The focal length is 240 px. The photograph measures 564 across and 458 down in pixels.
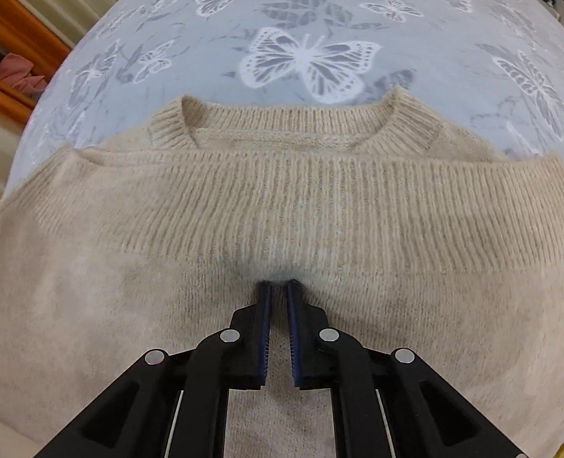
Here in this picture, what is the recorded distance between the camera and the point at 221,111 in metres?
0.144

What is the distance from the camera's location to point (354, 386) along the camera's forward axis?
0.052 m

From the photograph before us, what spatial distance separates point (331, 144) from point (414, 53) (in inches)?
4.53

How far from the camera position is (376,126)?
0.404 ft

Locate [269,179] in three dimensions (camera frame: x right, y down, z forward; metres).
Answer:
(-0.006, -0.025, 0.122)

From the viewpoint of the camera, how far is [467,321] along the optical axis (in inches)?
3.47

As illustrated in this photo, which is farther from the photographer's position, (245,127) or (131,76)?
(131,76)

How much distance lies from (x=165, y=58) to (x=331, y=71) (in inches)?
6.49

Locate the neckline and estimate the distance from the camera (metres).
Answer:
(294, 129), 0.130 metres

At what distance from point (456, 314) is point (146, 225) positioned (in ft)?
0.583

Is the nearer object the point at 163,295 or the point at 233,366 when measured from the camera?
the point at 233,366

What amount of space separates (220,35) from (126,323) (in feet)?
0.812

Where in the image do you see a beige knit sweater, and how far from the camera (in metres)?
[121,298], 0.128 metres

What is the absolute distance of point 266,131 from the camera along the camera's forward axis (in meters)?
0.133

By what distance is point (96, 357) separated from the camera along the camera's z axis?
0.390ft

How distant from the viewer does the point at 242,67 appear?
0.496ft

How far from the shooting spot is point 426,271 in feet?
0.318

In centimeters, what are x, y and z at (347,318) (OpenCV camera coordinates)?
(2.8, 3.9, 9.9)
